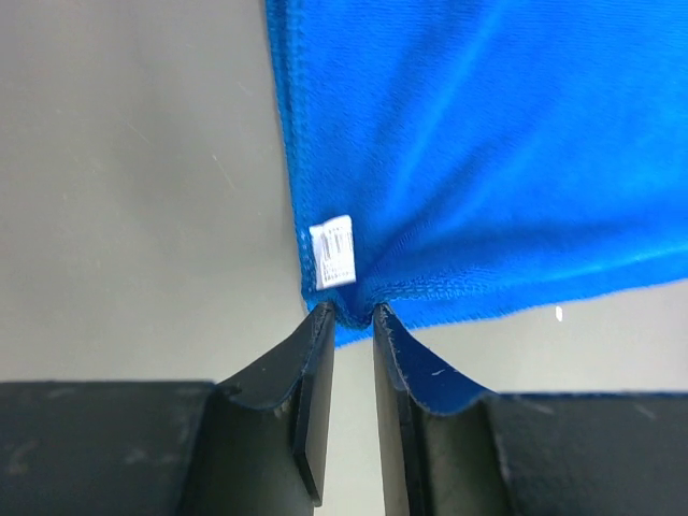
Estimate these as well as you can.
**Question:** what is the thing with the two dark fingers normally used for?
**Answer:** it's used for gripping and picking things up.

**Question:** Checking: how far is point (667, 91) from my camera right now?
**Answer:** About 18.4 centimetres from the camera.

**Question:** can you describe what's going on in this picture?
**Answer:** a dark two-fingered gripper is at the corner of a blue cloth lying on a plain light grey surface. the fingertips seem to be pinching the fabric near a small white tag, and the rest of the cloth stretches off past the top and right of the view.

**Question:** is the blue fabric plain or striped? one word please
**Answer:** plain

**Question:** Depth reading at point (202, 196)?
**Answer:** Estimated at 15.4 centimetres.

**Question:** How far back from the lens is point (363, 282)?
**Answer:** I'd say 17.7 centimetres.

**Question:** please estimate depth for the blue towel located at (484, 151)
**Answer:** I'd estimate 17.4 centimetres.

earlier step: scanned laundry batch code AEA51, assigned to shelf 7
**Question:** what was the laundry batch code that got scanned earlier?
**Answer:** the batch code was AEA51.

